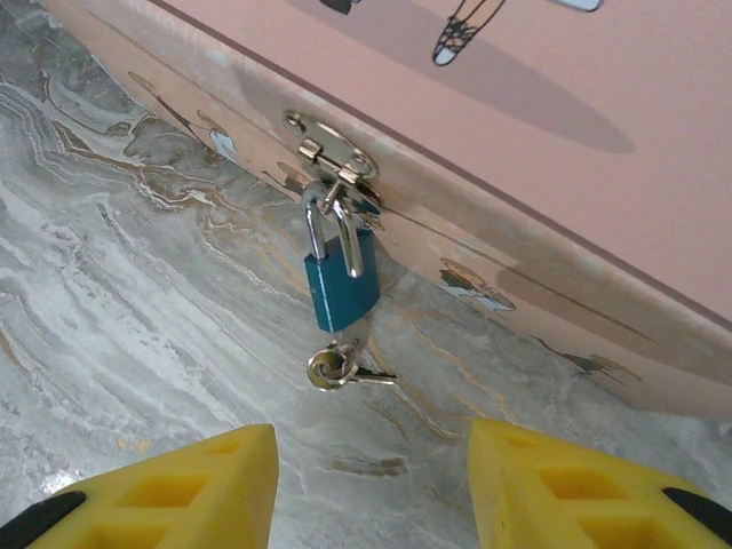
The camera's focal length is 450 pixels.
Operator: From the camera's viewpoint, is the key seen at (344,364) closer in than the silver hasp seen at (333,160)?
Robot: no
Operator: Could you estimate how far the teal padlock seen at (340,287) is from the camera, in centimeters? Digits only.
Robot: 14
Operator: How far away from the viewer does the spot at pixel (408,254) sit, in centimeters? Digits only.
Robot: 14
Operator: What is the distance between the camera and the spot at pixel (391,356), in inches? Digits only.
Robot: 6
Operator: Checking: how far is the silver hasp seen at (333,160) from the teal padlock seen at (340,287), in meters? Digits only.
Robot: 0.05
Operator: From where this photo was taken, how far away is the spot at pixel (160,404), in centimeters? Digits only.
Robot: 15
